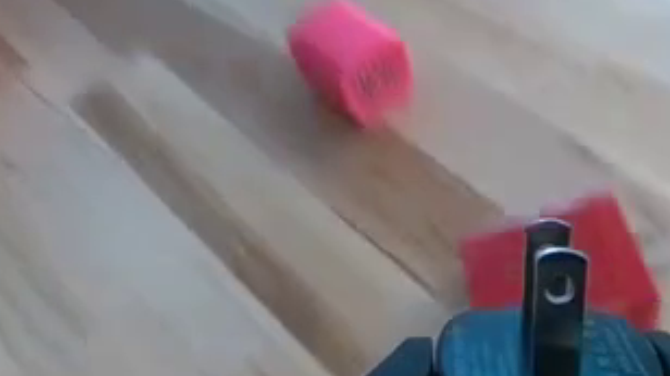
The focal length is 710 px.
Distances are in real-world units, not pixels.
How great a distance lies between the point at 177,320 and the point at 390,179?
0.097 meters

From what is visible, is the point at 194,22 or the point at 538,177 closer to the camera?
the point at 538,177

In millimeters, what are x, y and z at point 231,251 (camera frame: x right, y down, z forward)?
(-39, 25, 290)

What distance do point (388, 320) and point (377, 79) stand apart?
101 mm

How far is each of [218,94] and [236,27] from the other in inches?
1.74

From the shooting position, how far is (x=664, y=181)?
9.92 inches

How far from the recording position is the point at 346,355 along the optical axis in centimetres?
25.0

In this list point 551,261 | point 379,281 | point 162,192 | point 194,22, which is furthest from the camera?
point 194,22

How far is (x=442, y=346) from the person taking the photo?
9.5cm

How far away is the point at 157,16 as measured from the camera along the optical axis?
389 mm

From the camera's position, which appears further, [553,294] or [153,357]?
[153,357]

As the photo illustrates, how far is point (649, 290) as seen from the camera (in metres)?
0.202

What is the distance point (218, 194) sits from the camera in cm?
30.9

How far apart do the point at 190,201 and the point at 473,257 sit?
13.3cm

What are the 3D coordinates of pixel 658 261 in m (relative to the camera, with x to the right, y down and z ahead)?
(0.114, 0.026, 0.234)

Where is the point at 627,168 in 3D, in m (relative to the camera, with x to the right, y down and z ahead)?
(0.113, -0.008, 0.260)

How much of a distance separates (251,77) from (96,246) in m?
0.101

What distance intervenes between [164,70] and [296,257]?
0.134 m

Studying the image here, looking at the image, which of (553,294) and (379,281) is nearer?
(553,294)

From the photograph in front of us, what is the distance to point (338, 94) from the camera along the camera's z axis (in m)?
0.298

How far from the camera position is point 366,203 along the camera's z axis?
0.285m

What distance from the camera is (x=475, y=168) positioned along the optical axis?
28.1cm

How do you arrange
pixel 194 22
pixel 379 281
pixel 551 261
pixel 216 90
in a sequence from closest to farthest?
pixel 551 261 < pixel 379 281 < pixel 216 90 < pixel 194 22
